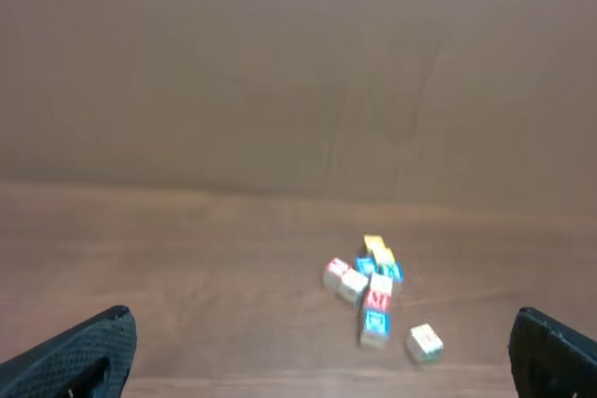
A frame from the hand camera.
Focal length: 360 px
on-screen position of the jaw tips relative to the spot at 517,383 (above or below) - above
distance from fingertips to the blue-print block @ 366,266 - 17.4 inches
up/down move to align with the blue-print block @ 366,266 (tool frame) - down: 9.8 inches
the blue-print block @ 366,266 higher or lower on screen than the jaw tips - higher
